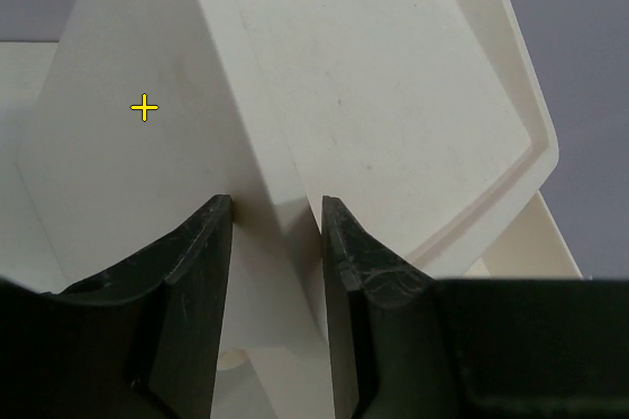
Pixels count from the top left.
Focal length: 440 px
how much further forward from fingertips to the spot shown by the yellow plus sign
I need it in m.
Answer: 0.041
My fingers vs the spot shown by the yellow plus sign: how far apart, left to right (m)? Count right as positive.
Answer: -0.052
